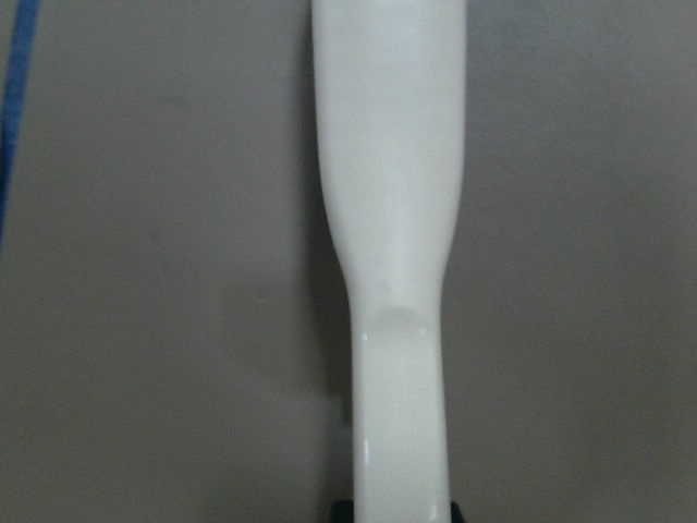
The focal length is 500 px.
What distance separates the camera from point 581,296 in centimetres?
20.2

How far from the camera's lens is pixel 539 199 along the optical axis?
0.201 meters

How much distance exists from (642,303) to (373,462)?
0.128 m

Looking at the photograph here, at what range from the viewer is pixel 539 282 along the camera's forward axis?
0.667 ft

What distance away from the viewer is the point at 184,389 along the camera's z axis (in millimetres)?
218

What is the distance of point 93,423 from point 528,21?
0.816ft

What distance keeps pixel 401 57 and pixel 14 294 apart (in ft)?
0.633

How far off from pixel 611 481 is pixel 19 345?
0.854 feet

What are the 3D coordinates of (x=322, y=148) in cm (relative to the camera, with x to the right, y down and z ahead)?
(-0.9, -3.7, 16.9)

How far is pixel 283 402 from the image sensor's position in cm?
21.5

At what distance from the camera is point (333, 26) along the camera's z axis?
0.168m

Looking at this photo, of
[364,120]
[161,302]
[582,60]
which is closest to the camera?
[364,120]

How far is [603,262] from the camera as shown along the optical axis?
7.90 inches

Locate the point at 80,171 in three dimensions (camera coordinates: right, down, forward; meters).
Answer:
(-0.116, -0.038, 0.216)

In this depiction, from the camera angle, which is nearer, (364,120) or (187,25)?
(364,120)

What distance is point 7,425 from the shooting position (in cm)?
22.6

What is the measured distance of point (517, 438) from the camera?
20.8 cm

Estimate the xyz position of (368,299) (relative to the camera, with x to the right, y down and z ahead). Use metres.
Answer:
(0.006, 0.012, 0.157)

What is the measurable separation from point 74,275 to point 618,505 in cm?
24.9

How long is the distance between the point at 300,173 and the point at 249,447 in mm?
119

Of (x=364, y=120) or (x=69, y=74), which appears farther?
(x=69, y=74)

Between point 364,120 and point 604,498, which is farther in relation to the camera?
point 604,498

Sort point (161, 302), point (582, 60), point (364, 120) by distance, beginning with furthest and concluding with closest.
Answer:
1. point (161, 302)
2. point (582, 60)
3. point (364, 120)
